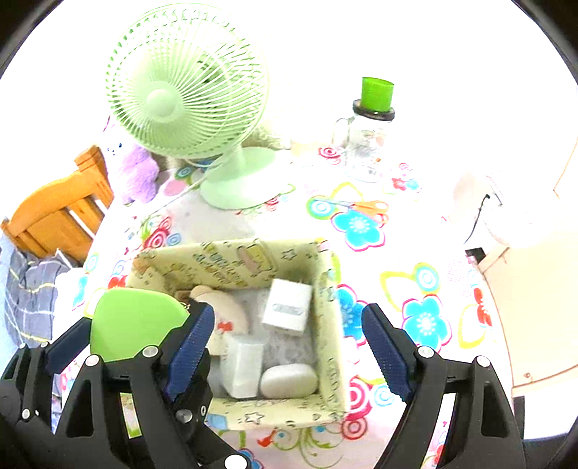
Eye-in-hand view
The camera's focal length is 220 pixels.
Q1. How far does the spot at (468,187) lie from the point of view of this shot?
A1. Estimated at 0.579 meters.

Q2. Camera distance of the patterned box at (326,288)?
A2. I'd say 0.169 meters.

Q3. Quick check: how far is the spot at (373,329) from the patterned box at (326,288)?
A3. My estimate is 0.073 meters.

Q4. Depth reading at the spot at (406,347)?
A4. 0.074 meters.

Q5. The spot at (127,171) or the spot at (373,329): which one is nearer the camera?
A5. The spot at (373,329) sits closer.

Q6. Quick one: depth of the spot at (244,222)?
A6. The depth is 0.342 meters.

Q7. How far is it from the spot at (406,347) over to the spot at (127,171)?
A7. They're about 0.486 meters apart.

